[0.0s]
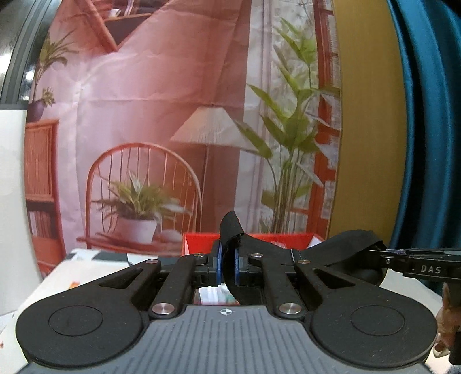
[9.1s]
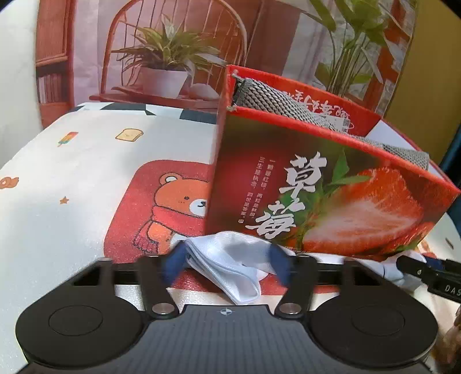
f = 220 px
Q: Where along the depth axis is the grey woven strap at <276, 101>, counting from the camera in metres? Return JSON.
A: {"result_m": 0.154}
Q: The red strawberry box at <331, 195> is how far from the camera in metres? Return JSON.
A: {"result_m": 0.152}
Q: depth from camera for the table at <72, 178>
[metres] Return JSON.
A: {"result_m": 0.222}
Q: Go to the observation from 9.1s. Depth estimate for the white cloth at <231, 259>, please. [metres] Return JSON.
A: {"result_m": 0.147}
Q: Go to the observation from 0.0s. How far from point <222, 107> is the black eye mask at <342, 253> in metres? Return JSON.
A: {"result_m": 0.596}
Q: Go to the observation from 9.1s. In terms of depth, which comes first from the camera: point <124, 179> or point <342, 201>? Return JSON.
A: {"result": "point <342, 201>"}
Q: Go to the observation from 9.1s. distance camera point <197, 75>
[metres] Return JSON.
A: {"result_m": 0.531}
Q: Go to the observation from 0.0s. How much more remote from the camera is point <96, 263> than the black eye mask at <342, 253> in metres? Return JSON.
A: {"result_m": 0.309}
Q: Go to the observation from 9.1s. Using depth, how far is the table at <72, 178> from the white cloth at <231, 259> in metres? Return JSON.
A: {"result_m": 0.223}
